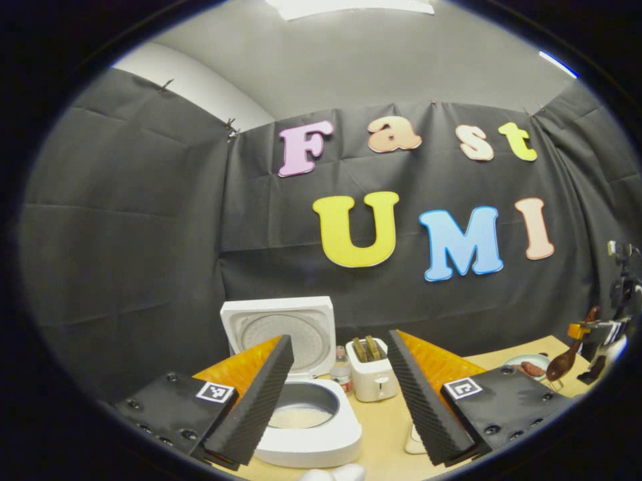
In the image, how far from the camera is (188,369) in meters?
0.657

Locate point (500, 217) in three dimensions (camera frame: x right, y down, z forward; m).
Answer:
(0.783, -0.119, 0.685)

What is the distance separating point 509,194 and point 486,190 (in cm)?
13.8

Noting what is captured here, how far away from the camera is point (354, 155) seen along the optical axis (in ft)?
3.041

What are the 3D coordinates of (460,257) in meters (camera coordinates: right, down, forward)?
(0.569, 0.080, 0.737)

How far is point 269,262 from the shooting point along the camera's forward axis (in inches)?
38.10

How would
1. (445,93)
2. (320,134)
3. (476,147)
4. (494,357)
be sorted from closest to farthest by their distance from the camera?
(494,357), (476,147), (320,134), (445,93)

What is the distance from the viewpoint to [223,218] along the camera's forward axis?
3.494 ft

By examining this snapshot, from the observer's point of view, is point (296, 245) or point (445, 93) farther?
point (445, 93)

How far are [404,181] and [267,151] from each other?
744mm

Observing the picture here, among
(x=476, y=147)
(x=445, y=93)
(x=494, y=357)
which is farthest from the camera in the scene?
(x=445, y=93)

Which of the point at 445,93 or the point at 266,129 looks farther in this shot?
the point at 445,93

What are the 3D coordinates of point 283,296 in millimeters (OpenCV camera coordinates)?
(-174, 295, 943)

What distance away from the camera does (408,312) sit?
0.793m

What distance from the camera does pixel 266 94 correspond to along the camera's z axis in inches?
83.99

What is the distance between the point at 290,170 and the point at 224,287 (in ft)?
2.513

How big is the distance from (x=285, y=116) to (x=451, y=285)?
3166mm

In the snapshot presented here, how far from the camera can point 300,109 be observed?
2451mm

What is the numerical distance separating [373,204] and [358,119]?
580 mm

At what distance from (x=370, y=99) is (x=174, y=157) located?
2.391 m

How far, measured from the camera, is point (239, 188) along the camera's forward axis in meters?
1.069

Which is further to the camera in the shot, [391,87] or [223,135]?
[391,87]

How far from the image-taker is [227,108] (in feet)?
5.868
